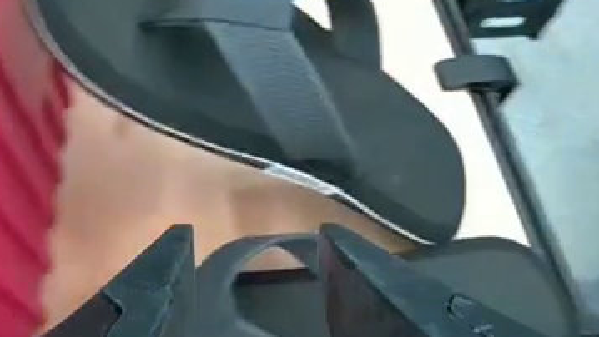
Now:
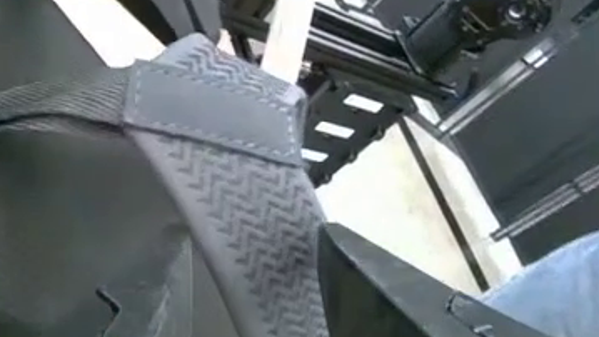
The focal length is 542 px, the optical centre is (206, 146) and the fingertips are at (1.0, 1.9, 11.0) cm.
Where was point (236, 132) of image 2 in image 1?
[253, 15]
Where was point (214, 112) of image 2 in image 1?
[241, 6]
